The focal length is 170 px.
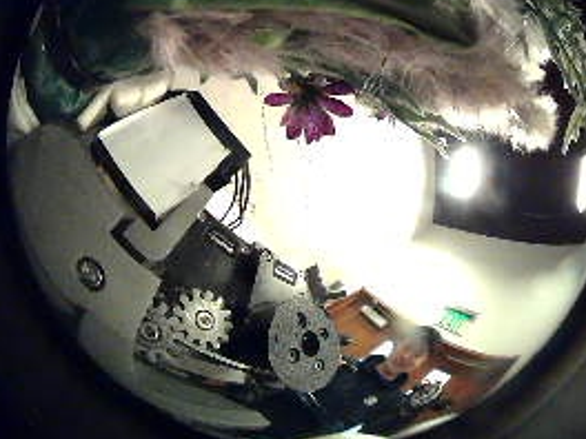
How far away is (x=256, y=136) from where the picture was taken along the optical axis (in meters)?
0.946

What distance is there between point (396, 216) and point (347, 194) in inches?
26.96

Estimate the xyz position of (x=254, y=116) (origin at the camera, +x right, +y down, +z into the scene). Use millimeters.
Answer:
(-261, -613, 896)

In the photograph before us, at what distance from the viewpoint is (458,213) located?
156.3 cm

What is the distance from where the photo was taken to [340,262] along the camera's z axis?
4.783 ft

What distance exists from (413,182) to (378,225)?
634 millimetres

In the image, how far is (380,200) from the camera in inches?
55.56

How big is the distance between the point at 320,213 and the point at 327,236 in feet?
0.637

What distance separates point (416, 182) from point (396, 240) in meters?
0.654

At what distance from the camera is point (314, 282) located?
1348mm

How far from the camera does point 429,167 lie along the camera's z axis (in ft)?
5.123

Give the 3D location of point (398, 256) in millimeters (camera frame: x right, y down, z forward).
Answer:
(1099, 486, 1713)

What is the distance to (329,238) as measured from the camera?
1.341m

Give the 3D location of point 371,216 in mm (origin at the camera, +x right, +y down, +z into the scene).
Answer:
(679, 7, 1428)

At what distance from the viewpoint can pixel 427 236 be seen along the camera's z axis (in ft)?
5.748

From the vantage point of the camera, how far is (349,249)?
4.747 feet
